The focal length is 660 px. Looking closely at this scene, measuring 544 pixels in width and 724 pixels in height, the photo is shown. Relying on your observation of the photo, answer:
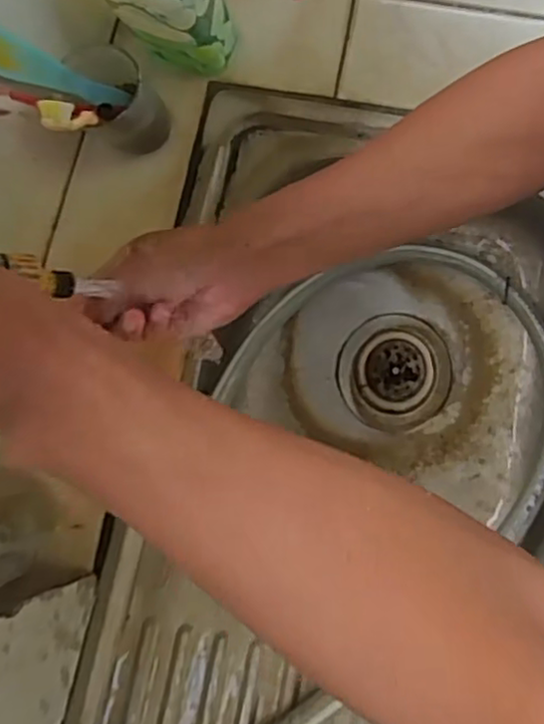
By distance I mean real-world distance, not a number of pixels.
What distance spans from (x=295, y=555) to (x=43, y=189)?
0.41 meters

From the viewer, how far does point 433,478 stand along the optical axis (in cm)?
65.1

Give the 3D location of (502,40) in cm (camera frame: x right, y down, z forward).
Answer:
(20.2, -28.3, 51.8)

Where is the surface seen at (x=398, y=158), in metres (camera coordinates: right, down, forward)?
(0.073, -0.118, 0.366)

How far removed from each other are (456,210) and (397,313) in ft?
0.95

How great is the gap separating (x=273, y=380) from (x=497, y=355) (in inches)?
8.64

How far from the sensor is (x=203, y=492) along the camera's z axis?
10.91 inches

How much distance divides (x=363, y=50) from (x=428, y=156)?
9.60 inches

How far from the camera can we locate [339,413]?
67.2cm

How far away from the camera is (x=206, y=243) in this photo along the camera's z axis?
415 mm

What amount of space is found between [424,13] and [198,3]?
0.677 ft

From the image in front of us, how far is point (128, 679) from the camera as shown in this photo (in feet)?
1.93

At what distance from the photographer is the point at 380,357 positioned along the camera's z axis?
2.378 feet

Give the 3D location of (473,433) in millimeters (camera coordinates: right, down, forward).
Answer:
(195, 65, 642)

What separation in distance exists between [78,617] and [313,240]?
33.3 cm

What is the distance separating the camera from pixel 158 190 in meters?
0.57

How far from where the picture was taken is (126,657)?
58.8 cm

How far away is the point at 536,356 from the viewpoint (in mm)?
626
